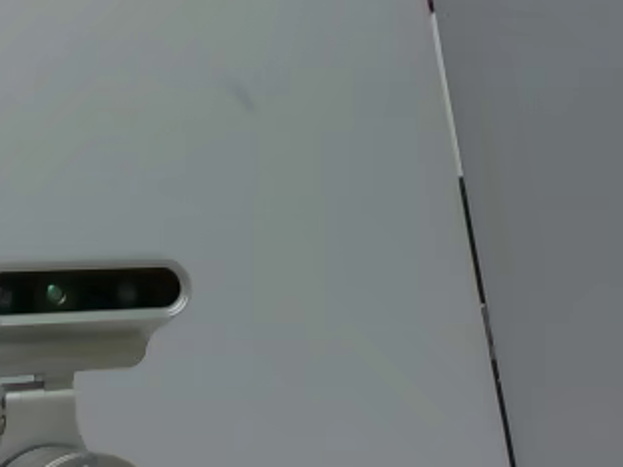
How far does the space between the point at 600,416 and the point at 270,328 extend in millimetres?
249

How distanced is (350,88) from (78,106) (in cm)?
21.7

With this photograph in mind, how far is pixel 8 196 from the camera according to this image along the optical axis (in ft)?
2.920

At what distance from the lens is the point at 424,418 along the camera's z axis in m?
0.983

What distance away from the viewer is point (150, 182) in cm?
91.7

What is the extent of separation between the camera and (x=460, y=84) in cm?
97.0

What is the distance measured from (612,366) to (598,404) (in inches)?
1.50

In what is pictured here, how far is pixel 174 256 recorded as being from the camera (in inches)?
36.34

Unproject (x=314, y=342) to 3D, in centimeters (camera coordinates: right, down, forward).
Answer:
(0.2, 8.5, 95.5)

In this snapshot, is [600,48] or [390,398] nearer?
[600,48]

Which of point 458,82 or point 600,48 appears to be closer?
point 600,48

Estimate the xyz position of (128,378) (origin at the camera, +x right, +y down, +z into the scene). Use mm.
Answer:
(-139, 110, 918)

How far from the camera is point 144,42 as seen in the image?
916 millimetres

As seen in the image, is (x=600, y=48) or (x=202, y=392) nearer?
(x=600, y=48)

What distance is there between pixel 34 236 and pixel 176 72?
165mm

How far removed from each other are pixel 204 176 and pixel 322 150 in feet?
0.322

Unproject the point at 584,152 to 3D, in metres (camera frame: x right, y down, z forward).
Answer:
(0.184, -0.055, 0.834)

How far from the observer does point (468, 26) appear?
94.4cm

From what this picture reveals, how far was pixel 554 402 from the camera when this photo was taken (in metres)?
0.930

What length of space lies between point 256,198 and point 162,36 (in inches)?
5.72

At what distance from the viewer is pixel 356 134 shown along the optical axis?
0.966m
